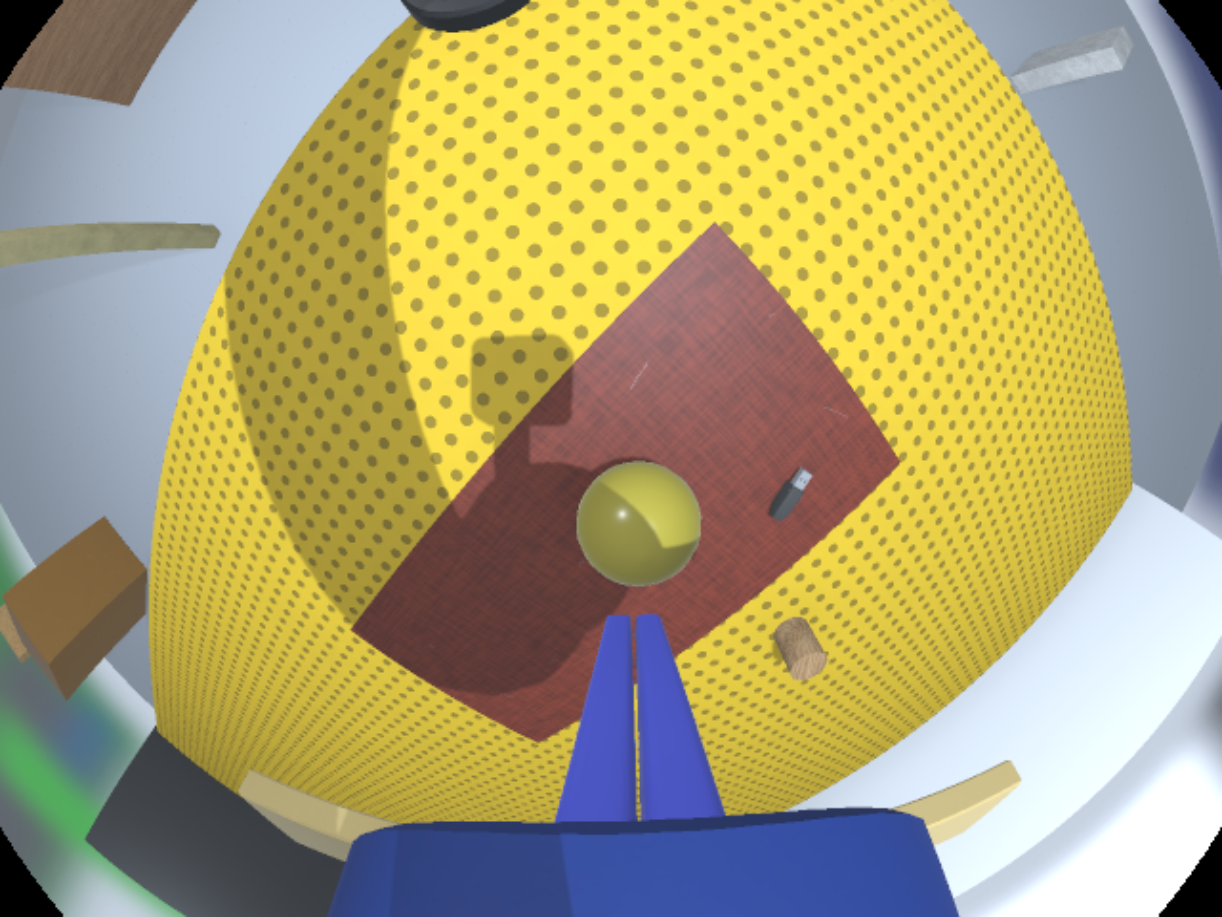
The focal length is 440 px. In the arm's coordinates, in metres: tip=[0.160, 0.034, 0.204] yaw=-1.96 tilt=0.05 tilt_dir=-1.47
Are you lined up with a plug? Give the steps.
Plug: pixel (789, 495)
Where the gripper would land: (611, 424)
Gap right in the image ~ 0.113 m
Gap up in the image ~ -0.043 m
Image right, in the arm's axes = (cos(yaw), sin(yaw)) = (cos(-1.96), sin(-1.96)) = (-0.379, -0.925)
Image up, in the arm's axes = (-sin(yaw), cos(yaw)) = (0.925, -0.379)
Move = gap right * image right + gap up * image up = 0.113 * (-0.379, -0.925) + (-0.043) * (0.925, -0.379) = (-0.083, -0.088) m
Target = tip + move = (0.160, 0.034) + (-0.083, -0.088) = (0.077, -0.054) m
Length of the move = sqrt((-0.083)**2 + (-0.088)**2) = 0.121 m
Lined up (within 0.02 m)? 0.121 >= 0.02, so no
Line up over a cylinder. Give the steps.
Cylinder: pixel (800, 648)
Where the gripper would land: (611, 424)
Gap right in the image ~ 0.141 m
Gap up in the image ~ -0.164 m
Image right, in the arm's axes = (cos(yaw), sin(yaw)) = (cos(-1.96), sin(-1.96)) = (-0.379, -0.925)
Image up, in the arm's axes = (-sin(yaw), cos(yaw)) = (0.925, -0.379)
Move = gap right * image right + gap up * image up = 0.141 * (-0.379, -0.925) + (-0.164) * (0.925, -0.379) = (-0.205, -0.068) m
Target = tip + move = (0.160, 0.034) + (-0.205, -0.068) = (-0.045, -0.034) m
Length of the move = sqrt((-0.205)**2 + (-0.068)**2) = 0.216 m
Already lined up (within 0.02 m)? 0.216 >= 0.02, so no
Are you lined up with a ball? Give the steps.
Ball: pixel (638, 524)
Where the gripper would land: (611, 424)
Gap right in the image ~ 0.010 m
Gap up in the image ~ -0.030 m
Image right, in the arm's axes = (cos(yaw), sin(yaw)) = (cos(-1.96), sin(-1.96)) = (-0.379, -0.925)
Image up, in the arm's axes = (-sin(yaw), cos(yaw)) = (0.925, -0.379)
Move = gap right * image right + gap up * image up = 0.010 * (-0.379, -0.925) + (-0.030) * (0.925, -0.379) = (-0.032, 0.002) m
Target = tip + move = (0.160, 0.034) + (-0.032, 0.002) = (0.128, 0.036) m
Length of the move = sqrt((-0.032)**2 + 0.002**2) = 0.032 m
Lined up (within 0.02 m)? 0.032 >= 0.02, so no
